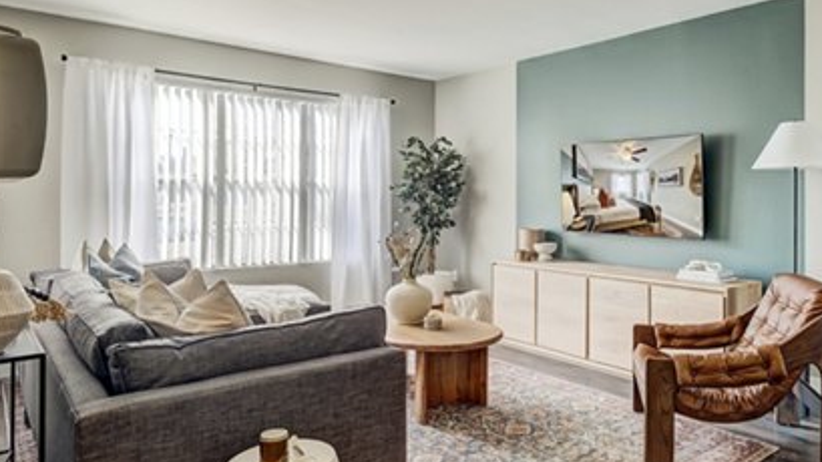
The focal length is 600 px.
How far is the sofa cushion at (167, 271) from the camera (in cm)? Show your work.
Edges: (145, 270), (191, 263)
Real span ≈ 32.0 cm
Span in the image = √((191 − 145)² + (270 − 263)²) = 47 px
Depth = focal length × real span / span in the image = 600 × 32.0 / 47 = 408.5 cm
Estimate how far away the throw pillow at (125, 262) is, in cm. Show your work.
Edges: (114, 250), (140, 279)
Real span ≈ 23.1 cm
Span in the image = √((140 − 114)² + (279 − 250)²) = 39 px
Depth = focal length × real span / span in the image = 600 × 23.1 / 39 = 355.4 cm
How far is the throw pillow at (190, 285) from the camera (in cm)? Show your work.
Edges: (174, 295), (202, 273)
Real span ≈ 17.8 cm
Span in the image = √((202 − 174)² + (295 − 273)²) = 36 px
Depth = focal length × real span / span in the image = 600 × 17.8 / 36 = 296.7 cm
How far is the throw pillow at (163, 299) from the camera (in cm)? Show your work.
Edges: (139, 284), (184, 308)
Real span ≈ 19.4 cm
Span in the image = √((184 − 139)² + (308 − 284)²) = 51 px
Depth = focal length × real span / span in the image = 600 × 19.4 / 51 = 228.2 cm
